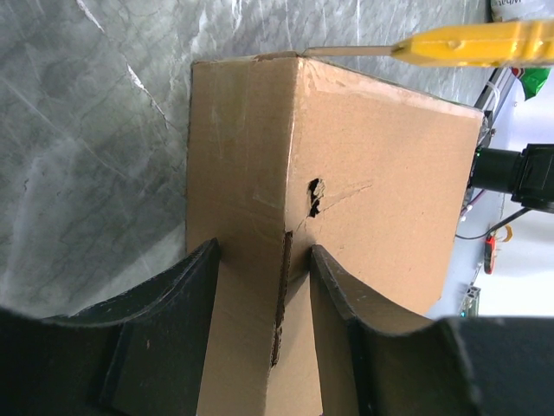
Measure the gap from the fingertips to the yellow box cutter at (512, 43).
11.0 cm.
